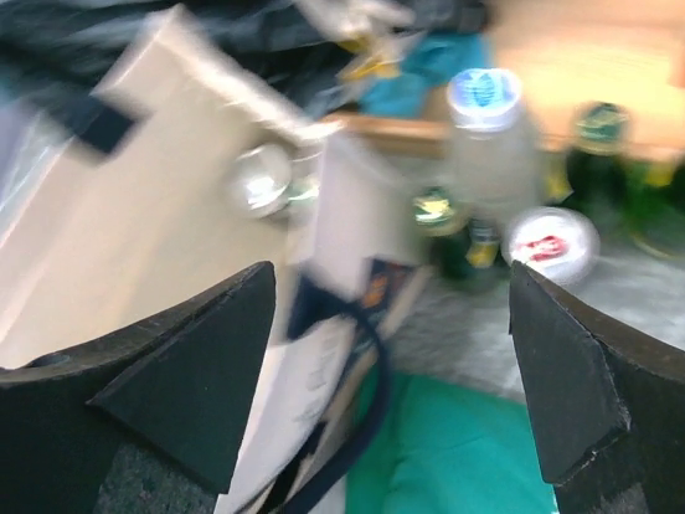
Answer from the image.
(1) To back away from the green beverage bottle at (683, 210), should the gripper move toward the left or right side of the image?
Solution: Left.
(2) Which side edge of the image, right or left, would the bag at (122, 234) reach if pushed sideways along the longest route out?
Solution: Right.
